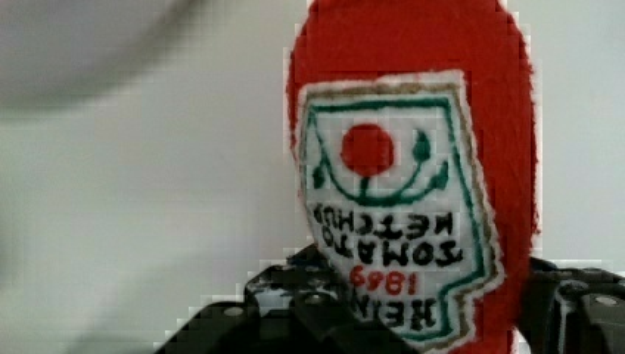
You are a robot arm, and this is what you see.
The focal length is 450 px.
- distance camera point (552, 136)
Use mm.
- Around 210 mm.
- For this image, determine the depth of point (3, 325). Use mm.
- Roughly 219 mm.
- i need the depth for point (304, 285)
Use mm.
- 119 mm.
